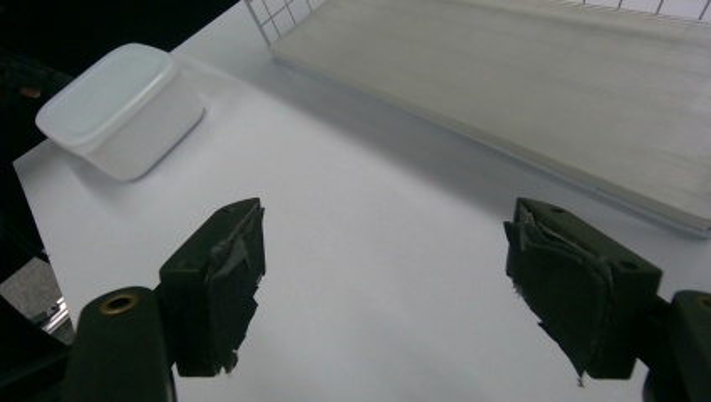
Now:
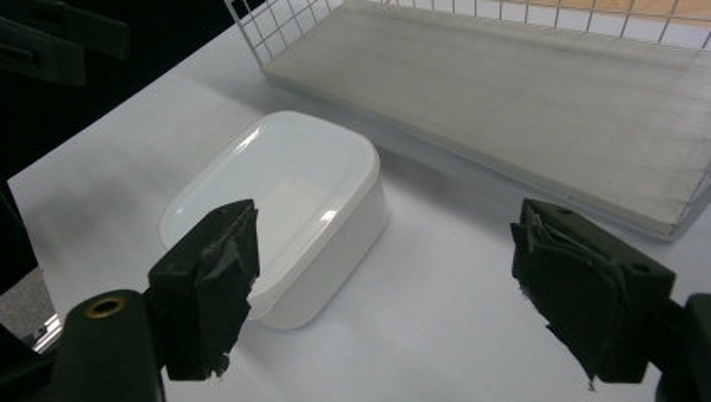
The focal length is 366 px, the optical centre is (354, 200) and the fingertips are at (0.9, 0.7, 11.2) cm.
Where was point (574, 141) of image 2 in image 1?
[602, 127]
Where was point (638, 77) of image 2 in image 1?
[675, 59]
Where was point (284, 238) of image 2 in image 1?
[286, 224]
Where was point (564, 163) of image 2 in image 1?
[590, 151]
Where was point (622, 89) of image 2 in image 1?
[657, 72]
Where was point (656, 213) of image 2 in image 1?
[694, 207]
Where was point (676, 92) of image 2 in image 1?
out of view
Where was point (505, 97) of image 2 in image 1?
[526, 79]
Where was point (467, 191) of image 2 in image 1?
[478, 177]
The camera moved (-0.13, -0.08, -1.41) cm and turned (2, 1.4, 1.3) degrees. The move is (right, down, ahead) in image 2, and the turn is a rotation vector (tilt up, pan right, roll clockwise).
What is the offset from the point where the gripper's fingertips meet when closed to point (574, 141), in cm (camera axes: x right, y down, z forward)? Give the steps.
Match in image 1: (602, 127)
Lens distortion: small
With the camera's turn undone = (602, 127) rotated by (-2, -1.4, -1.3) degrees = (586, 136)
Parallax in x = 586 - 574 = 12 px
Pixels from centre = 586 - 354 = 232 px
Depth = (focal length * move right - pixels from centre * move ahead) / parallax = (366 * (-0.13) - 232 * (-1.41)) / 12 = (-47.58 - (-327.12)) / 12 = 279.54 / 12 = 23.3 cm
Right of the camera = (x - centre x) * depth / focal length = (574 - 354) * 23.3 / 366 = 14.0 cm
Down from the camera = (y - centre y) * depth / focal length = (141 - 200) * 23.3 / 366 = -3.8 cm
From the fingertips = (right, down, depth) - fingertips = (14.0, -3.8, 23.3) - (0.9, 0.7, 11.2) = (13.1, -4.5, 12.1) cm
Between the fingers? no
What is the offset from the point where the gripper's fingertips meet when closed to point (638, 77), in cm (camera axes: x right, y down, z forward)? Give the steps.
Match in image 1: (675, 59)
Lens distortion: small
With the camera's turn undone = (675, 59) rotated by (-2, -1.4, -1.3) degrees = (653, 69)
Parallax in x = 653 - 638 = 15 px
Pixels from centre = 653 - 354 = 299 px
Depth = (focal length * move right - pixels from centre * move ahead) / parallax = (366 * (-0.13) - 299 * (-1.41)) / 15 = (-47.58 - (-421.59)) / 15 = 374.01 / 15 = 24.9 cm
Right of the camera: about 19.5 cm
Down from the camera: about -8.5 cm
From the fingertips = (right, down, depth) - fingertips = (19.5, -8.5, 24.9) - (0.9, 0.7, 11.2) = (18.6, -9.2, 13.7) cm
Between the fingers? no
